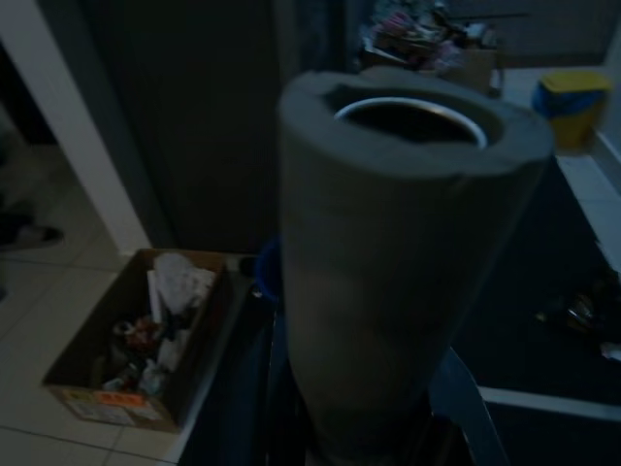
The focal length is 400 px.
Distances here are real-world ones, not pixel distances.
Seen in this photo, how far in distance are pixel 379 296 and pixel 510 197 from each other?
22 mm

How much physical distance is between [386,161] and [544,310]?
0.811m

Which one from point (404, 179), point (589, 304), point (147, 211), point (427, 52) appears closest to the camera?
point (404, 179)

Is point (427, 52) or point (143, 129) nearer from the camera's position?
point (143, 129)

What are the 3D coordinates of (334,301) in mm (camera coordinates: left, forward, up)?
(-3, 60, -11)

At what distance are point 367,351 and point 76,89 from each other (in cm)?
78.9

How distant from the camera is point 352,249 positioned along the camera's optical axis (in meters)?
0.053

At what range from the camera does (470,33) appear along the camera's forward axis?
1309mm

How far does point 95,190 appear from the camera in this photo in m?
0.825

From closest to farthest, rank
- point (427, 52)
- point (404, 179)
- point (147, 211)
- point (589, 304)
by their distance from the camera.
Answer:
1. point (404, 179)
2. point (589, 304)
3. point (147, 211)
4. point (427, 52)

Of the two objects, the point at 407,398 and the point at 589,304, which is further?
the point at 589,304

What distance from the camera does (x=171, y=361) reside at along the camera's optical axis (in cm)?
70.2

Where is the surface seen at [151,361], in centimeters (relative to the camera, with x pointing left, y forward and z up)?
(29.1, 70.7, -23.4)

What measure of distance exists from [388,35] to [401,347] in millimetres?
1309

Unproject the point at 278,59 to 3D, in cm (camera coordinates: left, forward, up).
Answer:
(5.5, 61.9, 26.8)

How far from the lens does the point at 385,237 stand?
50 millimetres

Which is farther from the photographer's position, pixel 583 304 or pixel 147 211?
pixel 147 211

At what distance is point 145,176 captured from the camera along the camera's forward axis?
84.9 centimetres

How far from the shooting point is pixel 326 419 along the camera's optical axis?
0.067 m

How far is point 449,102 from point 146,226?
89.9cm

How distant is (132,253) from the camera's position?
92.7 cm

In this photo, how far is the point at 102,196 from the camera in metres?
0.833

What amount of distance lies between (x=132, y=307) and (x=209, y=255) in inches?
7.54
